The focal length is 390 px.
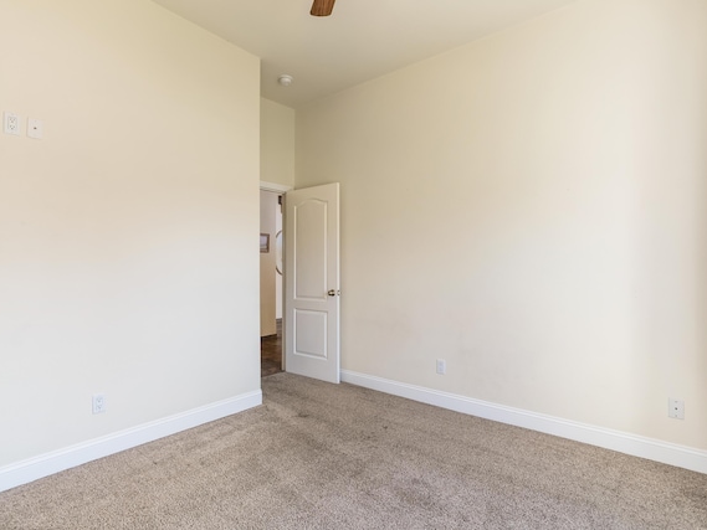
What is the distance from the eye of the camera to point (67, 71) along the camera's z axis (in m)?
2.29

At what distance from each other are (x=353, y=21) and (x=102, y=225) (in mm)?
2234

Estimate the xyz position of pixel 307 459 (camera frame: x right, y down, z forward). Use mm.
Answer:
(-284, 1200, 2405)

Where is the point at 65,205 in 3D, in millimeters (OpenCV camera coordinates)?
(-1701, -352, 2280)

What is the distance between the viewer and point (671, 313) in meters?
2.41

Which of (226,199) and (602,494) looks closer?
(602,494)

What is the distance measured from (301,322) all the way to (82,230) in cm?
239

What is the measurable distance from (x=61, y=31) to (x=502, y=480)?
3.61 metres

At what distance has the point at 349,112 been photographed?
4.00m

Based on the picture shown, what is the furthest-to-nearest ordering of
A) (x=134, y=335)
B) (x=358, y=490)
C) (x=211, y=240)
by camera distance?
(x=211, y=240) > (x=134, y=335) > (x=358, y=490)

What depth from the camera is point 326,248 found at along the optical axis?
4.07 meters

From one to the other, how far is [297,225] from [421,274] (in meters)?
1.58

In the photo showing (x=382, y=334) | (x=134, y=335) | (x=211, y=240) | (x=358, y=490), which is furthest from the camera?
(x=382, y=334)

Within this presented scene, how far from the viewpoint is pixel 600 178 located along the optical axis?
2.63 meters

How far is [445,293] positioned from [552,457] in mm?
1386

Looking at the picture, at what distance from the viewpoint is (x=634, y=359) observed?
8.31ft

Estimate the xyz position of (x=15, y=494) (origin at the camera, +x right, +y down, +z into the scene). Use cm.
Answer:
(-176, 120, 201)

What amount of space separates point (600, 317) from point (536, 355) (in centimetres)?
51

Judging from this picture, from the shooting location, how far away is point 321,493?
2.05 meters

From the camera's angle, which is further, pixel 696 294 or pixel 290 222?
pixel 290 222

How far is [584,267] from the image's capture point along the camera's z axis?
2.70m

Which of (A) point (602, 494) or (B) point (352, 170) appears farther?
(B) point (352, 170)

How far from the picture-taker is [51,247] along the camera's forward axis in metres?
2.22
